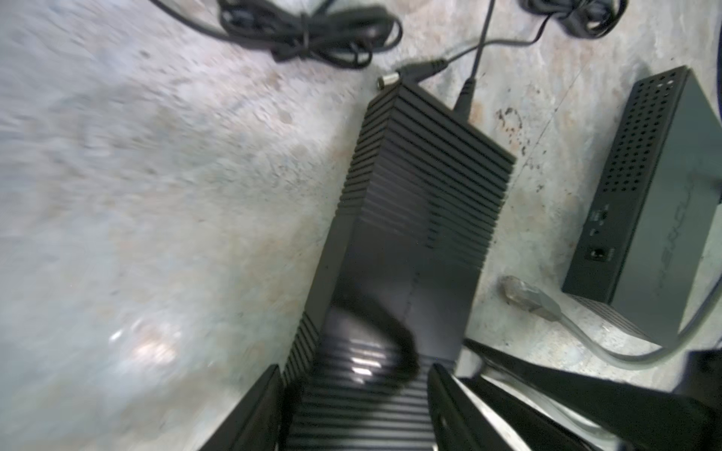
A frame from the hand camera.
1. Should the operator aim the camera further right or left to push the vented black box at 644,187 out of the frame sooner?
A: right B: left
B
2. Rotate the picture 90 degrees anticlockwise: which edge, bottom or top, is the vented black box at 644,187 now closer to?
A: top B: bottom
A
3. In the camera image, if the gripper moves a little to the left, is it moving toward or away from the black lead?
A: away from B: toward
A
